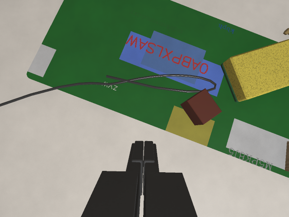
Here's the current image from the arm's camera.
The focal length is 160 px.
Does the camera see the sponge at column 258, row 71 from a shorter distance than point column 267, row 22?
yes
Looking at this photo, what's the depth of the block at column 201, row 107? Roughly is fine. Reply in plain English.
0.21 metres.
Compute the depth of point column 145, row 116 in camera coordinates. Roughly is fine. Reply in plain English.
Roughly 0.24 metres from the viewpoint.
If I'm looking through this camera, how far away is point column 207, row 103? Roughly is fine. Reply in plain English.
0.21 metres from the camera.
Not the pixel distance, the real one: how far is the sponge at column 258, row 71 from the block at column 201, row 107? Roughly is fine. Reply in plain English.
Somewhere around 0.10 metres.
